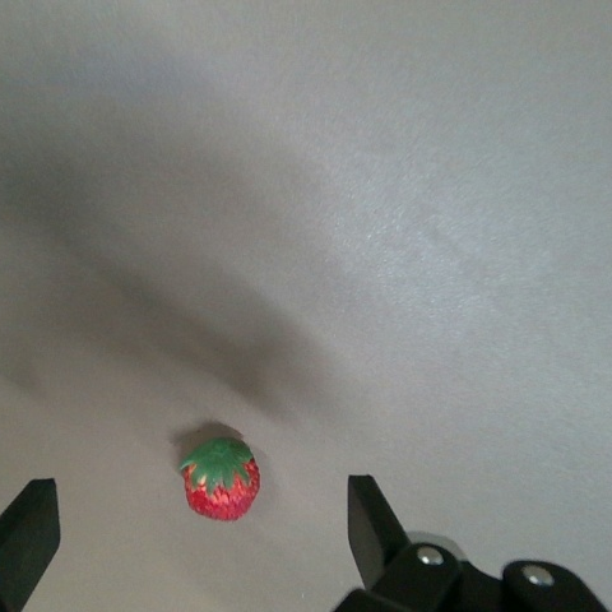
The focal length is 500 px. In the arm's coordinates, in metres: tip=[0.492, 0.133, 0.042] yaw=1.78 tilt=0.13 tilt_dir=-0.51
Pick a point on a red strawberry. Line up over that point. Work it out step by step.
Red strawberry: pixel (221, 471)
Spot straight below the gripper: (219, 427)
Offset right in the image: about 0.002 m
Offset up in the image: about -0.015 m
Image right, in the arm's axes = (cos(yaw), sin(yaw)) = (cos(1.78), sin(1.78)) = (-0.208, 0.978)
Image up, in the arm's axes = (-sin(yaw), cos(yaw)) = (-0.978, -0.208)
Move = offset right * image right + offset up * image up = 0.002 * (-0.208, 0.978) + (-0.015) * (-0.978, -0.208) = (0.014, 0.005) m
New position = tip + move = (0.492, 0.133) + (0.014, 0.005) = (0.506, 0.138) m
Distance to move = sqrt(0.014^2 + 0.005^2) = 0.015 m
Lined up before moving (within 0.02 m)? 0.015 < 0.02, so yes
